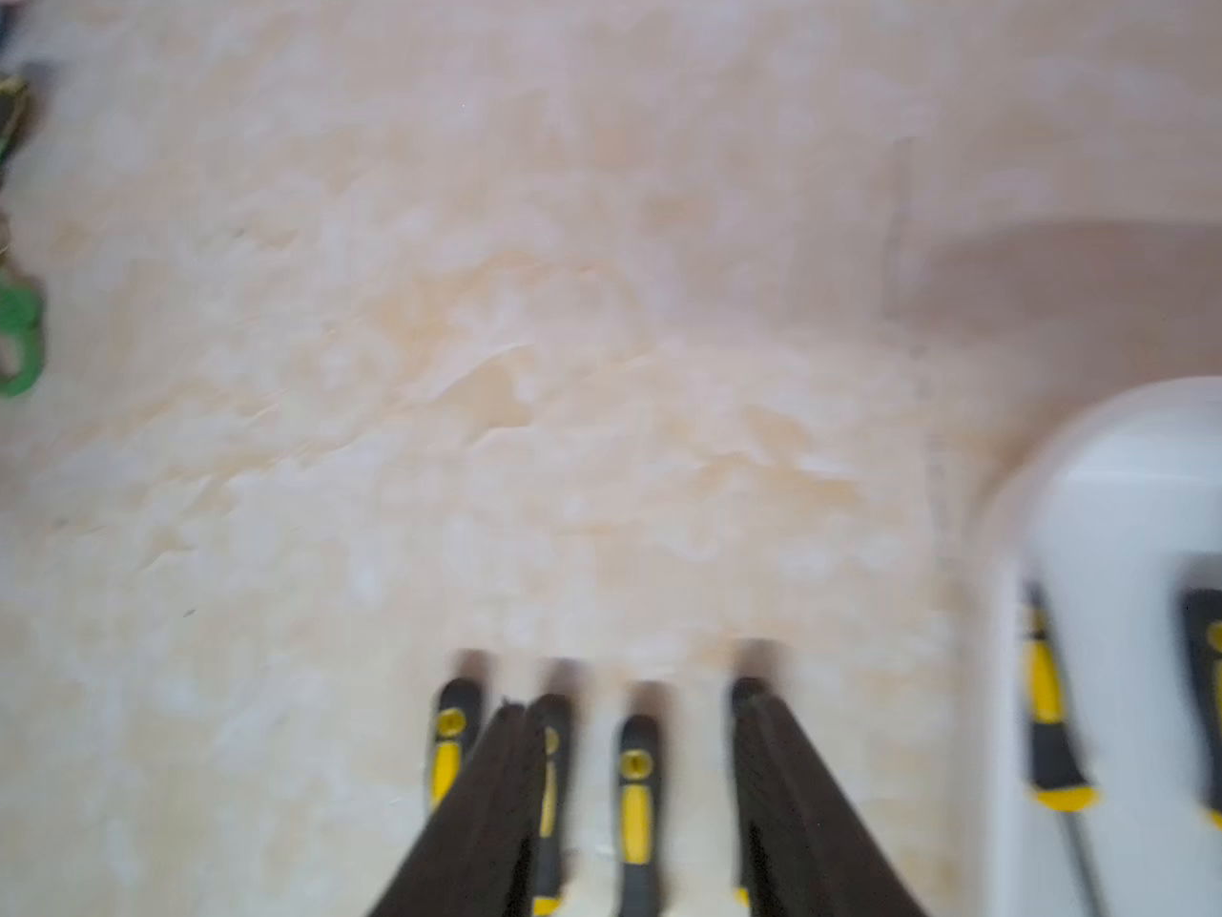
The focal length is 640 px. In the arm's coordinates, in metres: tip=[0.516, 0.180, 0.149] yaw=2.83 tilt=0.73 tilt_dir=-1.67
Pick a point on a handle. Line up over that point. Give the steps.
Handle: at (1220, 636)
Going straight down, the gripper lands at: (703, 644)
Error right in the picture ≈ 0.151 m
Error up in the picture ≈ 0.007 m
Picture right, in the arm's axes = (cos(yaw), sin(yaw)) = (cos(2.83), sin(2.83)) = (-0.952, 0.307)
Picture up, in the arm's axes = (-sin(yaw), cos(yaw)) = (-0.307, -0.952)
Move = error right × picture right + error up × picture up = 0.151 × (-0.952, 0.307) + 0.007 × (-0.307, -0.952) = (-0.146, 0.040) m
Goal = tip + move = (0.516, 0.180) + (-0.146, 0.040) = (0.370, 0.220) m
Distance to move = √((-0.146)² + 0.040²) = 0.151 m
Lined up to begin with (within 0.02 m)? 0.151 ≥ 0.02, so no
